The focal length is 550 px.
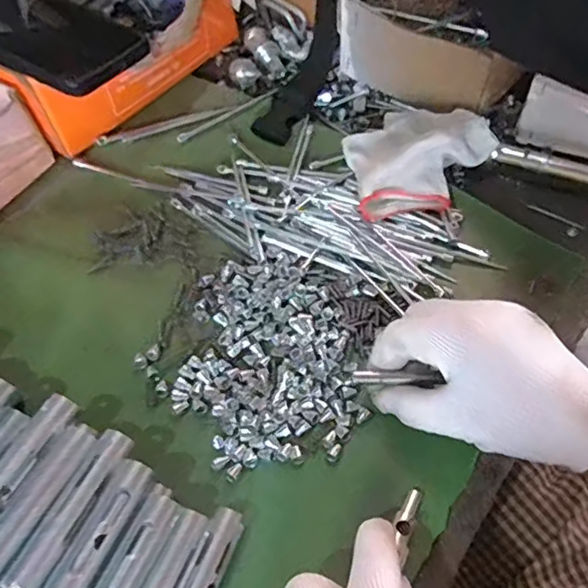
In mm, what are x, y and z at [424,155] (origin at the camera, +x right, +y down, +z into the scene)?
(89, -92, 381)

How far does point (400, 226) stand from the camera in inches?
15.24

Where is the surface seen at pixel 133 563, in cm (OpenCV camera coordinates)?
(-7.6, 12.8, 25.9)

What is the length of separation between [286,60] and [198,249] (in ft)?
0.658

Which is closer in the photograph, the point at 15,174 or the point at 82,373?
the point at 82,373

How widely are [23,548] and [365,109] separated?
38.4 cm

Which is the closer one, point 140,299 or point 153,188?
point 140,299

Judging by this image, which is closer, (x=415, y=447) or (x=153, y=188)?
(x=415, y=447)

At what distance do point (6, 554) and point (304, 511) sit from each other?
140 millimetres

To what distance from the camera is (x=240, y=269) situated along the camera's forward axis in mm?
380

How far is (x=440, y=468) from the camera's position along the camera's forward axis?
0.298 m

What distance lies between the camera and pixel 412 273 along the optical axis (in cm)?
36.7

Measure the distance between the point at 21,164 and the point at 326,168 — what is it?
8.21 inches

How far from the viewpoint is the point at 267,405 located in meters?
0.323

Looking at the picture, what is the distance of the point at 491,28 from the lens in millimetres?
403

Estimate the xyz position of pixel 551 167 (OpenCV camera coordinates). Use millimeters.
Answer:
(189, -92, 399)

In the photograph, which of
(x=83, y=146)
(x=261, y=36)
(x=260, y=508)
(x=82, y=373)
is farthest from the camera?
(x=261, y=36)

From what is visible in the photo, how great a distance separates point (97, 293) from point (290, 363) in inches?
5.37

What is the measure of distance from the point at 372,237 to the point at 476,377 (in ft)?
0.483

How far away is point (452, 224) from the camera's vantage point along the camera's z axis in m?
0.379

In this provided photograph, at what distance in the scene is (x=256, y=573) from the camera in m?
0.271

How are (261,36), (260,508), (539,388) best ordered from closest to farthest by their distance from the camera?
1. (539,388)
2. (260,508)
3. (261,36)

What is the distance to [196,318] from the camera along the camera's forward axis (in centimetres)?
36.3
